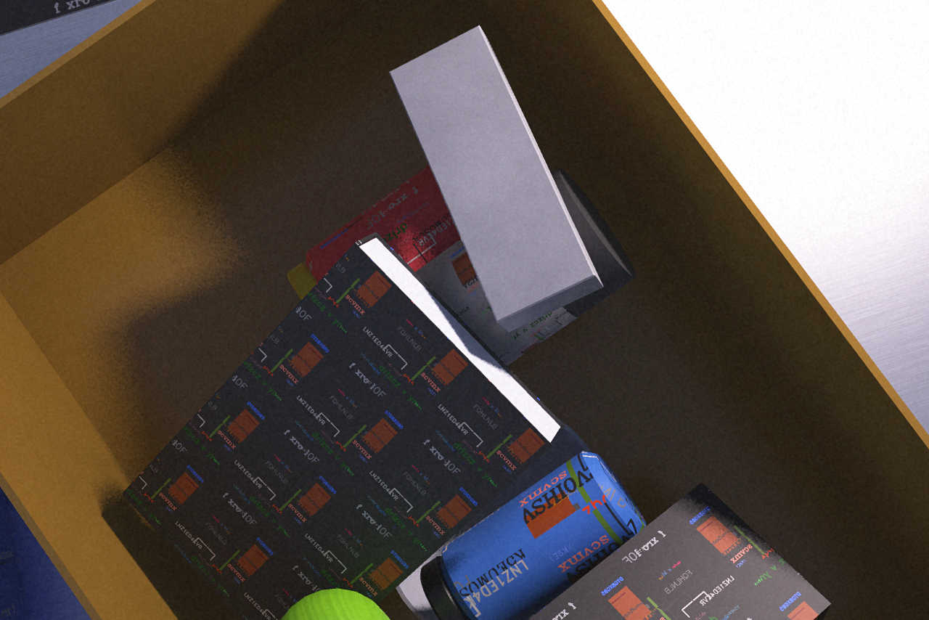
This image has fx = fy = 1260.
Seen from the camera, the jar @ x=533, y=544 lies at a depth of 72.6 cm.
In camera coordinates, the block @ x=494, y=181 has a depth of 67.4 cm.
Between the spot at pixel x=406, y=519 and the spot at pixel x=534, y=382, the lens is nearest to the spot at pixel x=406, y=519.
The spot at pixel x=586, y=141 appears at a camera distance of 87.9 cm.
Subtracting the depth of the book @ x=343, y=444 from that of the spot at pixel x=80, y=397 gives 17.3 cm.
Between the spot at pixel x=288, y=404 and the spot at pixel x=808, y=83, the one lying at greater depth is the spot at pixel x=808, y=83.
